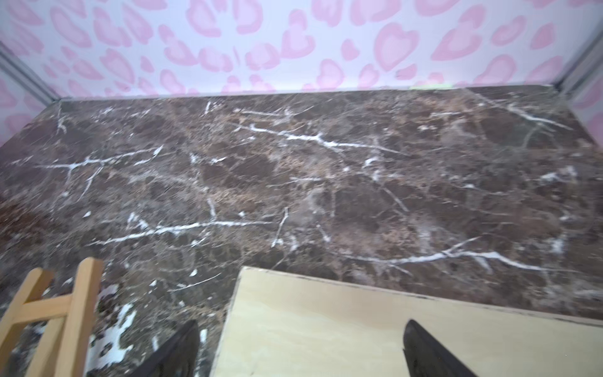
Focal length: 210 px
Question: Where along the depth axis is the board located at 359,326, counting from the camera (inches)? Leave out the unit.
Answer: 8.2

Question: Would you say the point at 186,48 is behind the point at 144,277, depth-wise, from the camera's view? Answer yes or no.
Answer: yes

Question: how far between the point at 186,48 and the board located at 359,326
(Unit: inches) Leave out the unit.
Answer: 21.7

